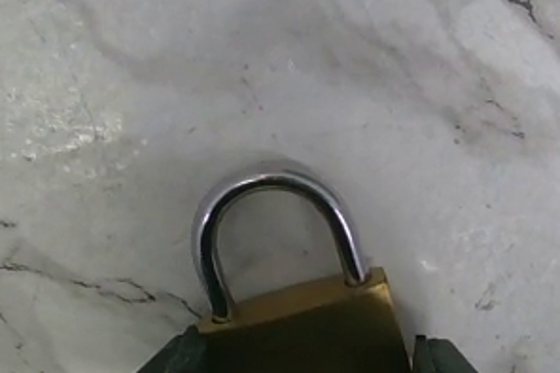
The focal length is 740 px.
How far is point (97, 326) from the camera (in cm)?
14.8
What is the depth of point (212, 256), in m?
0.139
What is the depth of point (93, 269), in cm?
14.2
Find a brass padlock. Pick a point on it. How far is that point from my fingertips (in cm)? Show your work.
Where the fingertips would meet: at (317, 355), depth ≈ 14.9 cm
Brass padlock: at (309, 356), depth ≈ 14.3 cm
Forward = object depth - fingertip depth = 14.3 - 14.9 = -0.6 cm
Right of the fingertips ≈ -0.1 cm
Down from the fingertips ≈ 0.0 cm
Total distance = √(forward² + right² + down²) = √((-0.6)² + (-0.1)² + 0.0²) = 0.6 cm
